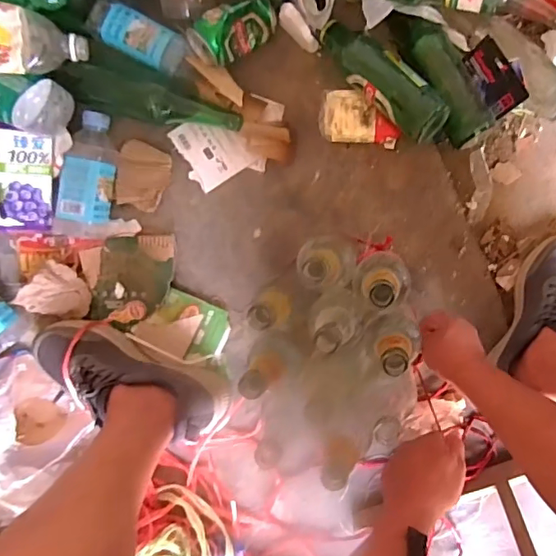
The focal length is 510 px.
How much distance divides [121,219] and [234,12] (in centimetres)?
32.9

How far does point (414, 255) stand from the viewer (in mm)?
727

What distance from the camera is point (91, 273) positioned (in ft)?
2.670

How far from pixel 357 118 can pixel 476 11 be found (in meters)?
0.211

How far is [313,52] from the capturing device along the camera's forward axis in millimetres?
718

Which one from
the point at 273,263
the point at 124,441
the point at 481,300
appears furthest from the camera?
the point at 273,263

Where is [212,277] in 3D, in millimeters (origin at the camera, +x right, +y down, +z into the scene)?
(-85, -3, 788)

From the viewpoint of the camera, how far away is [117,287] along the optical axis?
0.805 m

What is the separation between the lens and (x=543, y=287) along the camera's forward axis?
64.4 cm

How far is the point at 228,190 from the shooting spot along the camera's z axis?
0.775 metres

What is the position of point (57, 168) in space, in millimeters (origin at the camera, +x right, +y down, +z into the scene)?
(-280, -148, 763)

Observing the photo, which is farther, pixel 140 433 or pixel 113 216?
pixel 113 216

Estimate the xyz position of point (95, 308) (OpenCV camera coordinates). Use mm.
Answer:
(-247, 42, 815)

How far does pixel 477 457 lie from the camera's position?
2.274 feet

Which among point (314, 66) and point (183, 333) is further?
point (183, 333)

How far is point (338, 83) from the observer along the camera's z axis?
27.91 inches

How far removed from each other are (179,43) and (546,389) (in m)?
0.650

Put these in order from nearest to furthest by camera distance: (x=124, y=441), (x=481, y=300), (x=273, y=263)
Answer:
(x=124, y=441), (x=481, y=300), (x=273, y=263)

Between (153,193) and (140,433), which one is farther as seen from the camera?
(153,193)

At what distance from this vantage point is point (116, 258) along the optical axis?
0.805 meters

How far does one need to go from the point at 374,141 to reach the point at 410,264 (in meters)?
0.186

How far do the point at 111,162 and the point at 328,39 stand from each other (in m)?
0.349

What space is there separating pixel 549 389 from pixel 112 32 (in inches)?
27.97
